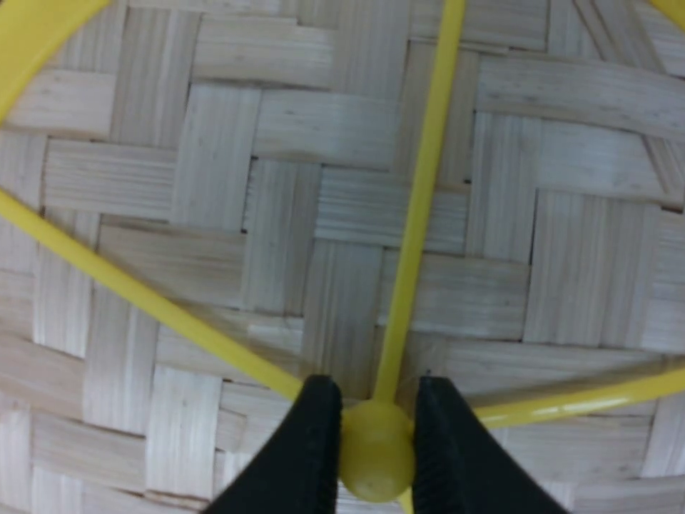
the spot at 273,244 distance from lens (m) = 0.11
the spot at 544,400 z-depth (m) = 0.11
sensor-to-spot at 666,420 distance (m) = 0.12
